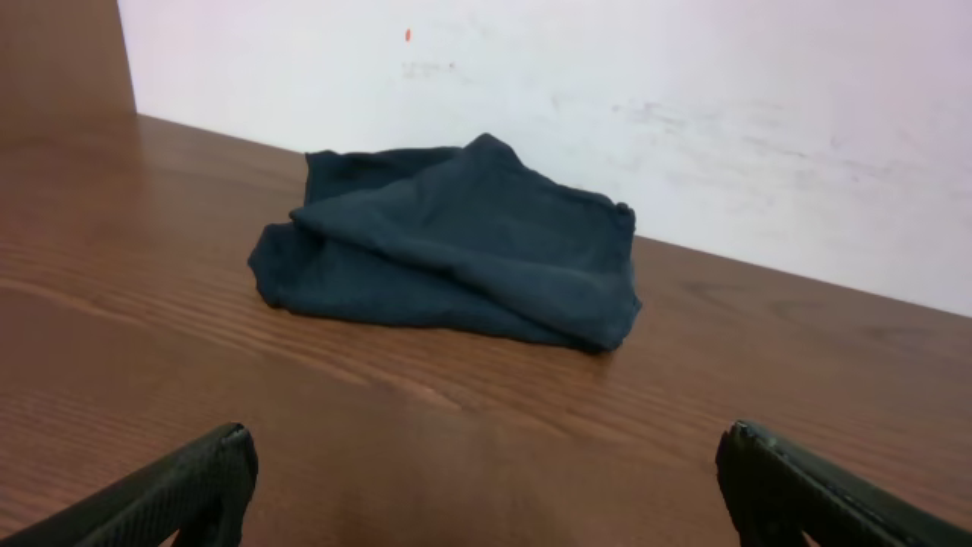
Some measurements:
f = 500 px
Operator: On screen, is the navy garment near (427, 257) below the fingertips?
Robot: No.
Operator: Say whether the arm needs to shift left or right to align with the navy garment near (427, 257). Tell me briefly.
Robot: My answer: left.
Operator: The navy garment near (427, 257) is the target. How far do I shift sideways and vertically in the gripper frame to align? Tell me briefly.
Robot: The gripper should go 1.8 in left and 3.1 in down.
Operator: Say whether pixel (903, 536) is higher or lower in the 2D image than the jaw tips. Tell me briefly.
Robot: Pixel (903, 536) is lower in the 2D image.
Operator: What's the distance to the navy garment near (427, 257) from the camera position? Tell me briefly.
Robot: 14.6 in from the camera.
